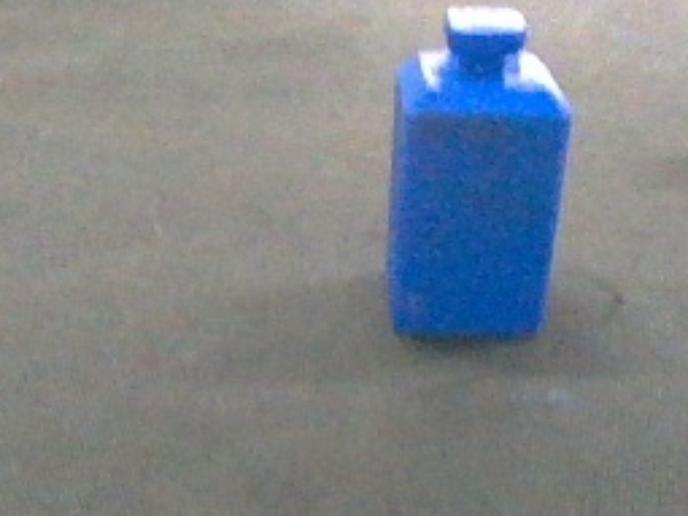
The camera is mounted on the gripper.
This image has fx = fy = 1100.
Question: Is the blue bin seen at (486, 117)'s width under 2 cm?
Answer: No

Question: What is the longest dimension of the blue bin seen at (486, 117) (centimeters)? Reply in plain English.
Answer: I make the blue bin seen at (486, 117) about 9 cm.

